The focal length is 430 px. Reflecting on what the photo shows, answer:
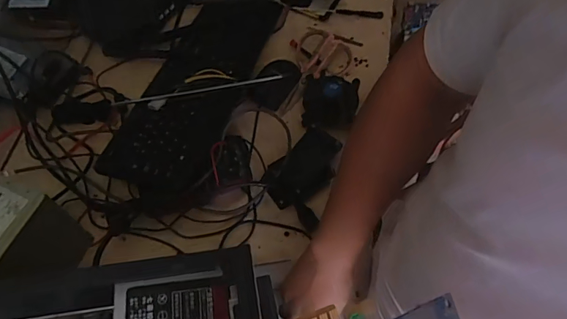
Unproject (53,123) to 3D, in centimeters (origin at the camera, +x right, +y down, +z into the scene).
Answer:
(-37.1, -5.7, 69.5)

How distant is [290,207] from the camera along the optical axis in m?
0.65

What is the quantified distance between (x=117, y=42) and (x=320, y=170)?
431mm

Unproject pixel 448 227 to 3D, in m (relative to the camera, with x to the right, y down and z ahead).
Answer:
(0.117, 0.048, 0.305)

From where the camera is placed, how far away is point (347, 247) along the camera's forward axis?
1.571 feet

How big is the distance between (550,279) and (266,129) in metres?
0.51

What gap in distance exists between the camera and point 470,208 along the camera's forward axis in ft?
0.89

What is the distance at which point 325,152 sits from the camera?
0.66 meters

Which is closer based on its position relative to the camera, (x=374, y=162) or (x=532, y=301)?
(x=532, y=301)

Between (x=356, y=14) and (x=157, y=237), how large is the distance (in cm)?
54.8

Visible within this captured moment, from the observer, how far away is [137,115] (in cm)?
66.6

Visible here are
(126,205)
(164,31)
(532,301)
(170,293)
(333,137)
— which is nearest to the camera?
(532,301)

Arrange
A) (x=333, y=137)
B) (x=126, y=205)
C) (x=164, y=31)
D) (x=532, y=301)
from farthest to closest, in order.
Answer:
(x=164, y=31) → (x=333, y=137) → (x=126, y=205) → (x=532, y=301)

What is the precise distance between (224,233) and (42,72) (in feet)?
1.32

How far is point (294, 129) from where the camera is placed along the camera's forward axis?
71.8 centimetres

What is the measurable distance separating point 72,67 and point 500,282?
2.379 ft

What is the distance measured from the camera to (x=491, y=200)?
0.828 ft

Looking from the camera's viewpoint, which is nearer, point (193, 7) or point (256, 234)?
point (256, 234)

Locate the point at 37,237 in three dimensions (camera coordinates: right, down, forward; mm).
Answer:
(-285, 91, 490)

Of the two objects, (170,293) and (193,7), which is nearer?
(170,293)

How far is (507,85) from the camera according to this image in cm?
25.5

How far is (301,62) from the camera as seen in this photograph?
0.78m

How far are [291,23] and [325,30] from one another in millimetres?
65
